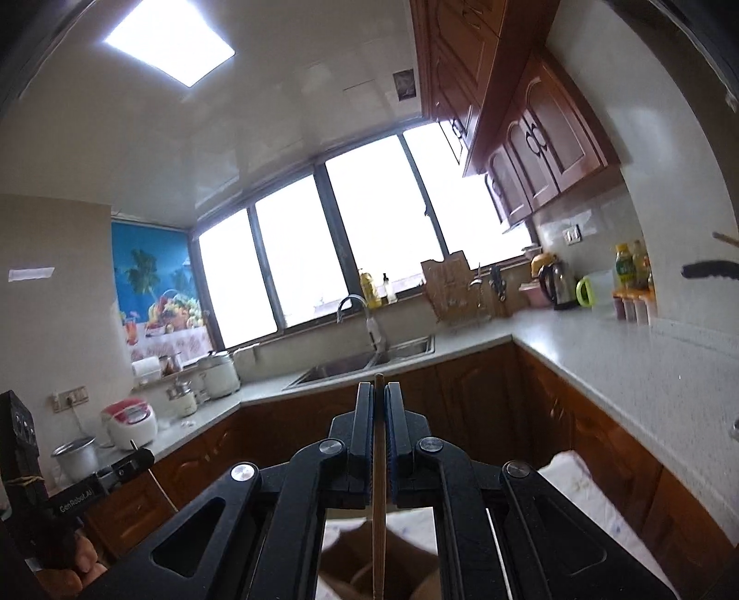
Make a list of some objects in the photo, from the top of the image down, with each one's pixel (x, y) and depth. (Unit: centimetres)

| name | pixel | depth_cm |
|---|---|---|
| black electric kettle | [556, 281] | 114.7 |
| yellow bottle | [369, 291] | 179.3 |
| plastic pitcher | [594, 291] | 79.5 |
| silver faucet | [378, 341] | 166.0 |
| stainless steel sink | [405, 351] | 152.9 |

